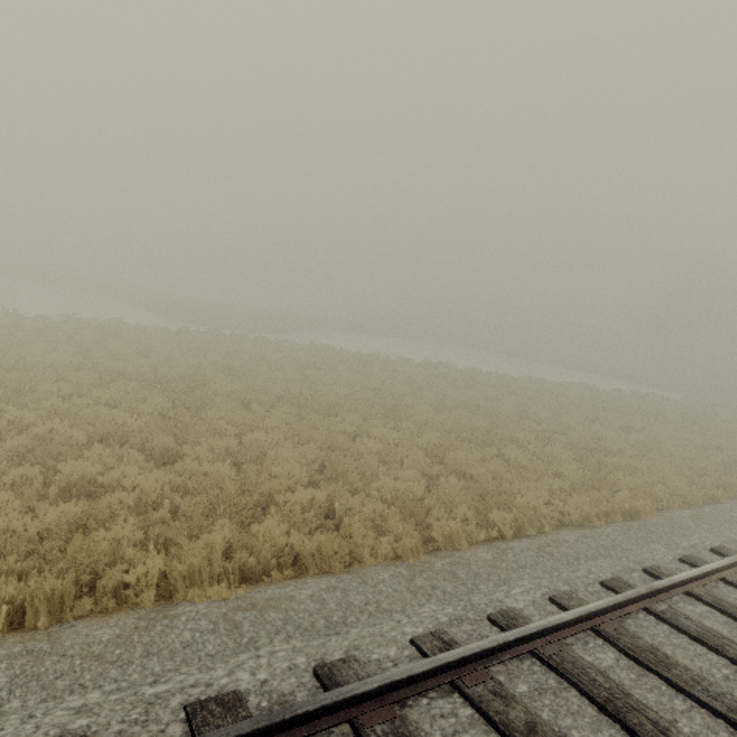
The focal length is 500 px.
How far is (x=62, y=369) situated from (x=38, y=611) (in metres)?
10.2

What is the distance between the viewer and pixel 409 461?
39.0 ft

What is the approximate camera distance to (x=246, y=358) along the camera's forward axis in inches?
858

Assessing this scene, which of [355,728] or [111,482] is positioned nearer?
[355,728]

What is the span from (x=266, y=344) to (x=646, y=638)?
76.8 ft

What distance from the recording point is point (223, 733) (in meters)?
3.17

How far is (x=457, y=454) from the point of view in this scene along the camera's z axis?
12287 mm

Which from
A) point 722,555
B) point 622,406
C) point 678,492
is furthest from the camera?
point 622,406

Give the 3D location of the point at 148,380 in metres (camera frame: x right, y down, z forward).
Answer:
(-6.79, 0.38, 14.72)

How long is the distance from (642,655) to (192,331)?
25700 mm

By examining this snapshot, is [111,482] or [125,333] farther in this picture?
[125,333]

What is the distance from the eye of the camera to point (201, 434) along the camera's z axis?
10162 mm

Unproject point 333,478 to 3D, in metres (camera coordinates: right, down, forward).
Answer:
(-0.72, 2.15, 9.71)

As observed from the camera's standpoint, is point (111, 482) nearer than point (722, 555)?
Yes

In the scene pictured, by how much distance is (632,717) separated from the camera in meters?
4.44

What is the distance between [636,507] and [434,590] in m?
6.37

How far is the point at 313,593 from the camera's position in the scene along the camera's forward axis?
5512 millimetres

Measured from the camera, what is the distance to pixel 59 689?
361 cm

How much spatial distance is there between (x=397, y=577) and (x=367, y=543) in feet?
3.84

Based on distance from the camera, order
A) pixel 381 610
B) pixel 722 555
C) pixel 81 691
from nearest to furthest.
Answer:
pixel 81 691 → pixel 381 610 → pixel 722 555

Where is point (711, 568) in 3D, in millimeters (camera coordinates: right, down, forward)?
(4728, 2791, 7451)
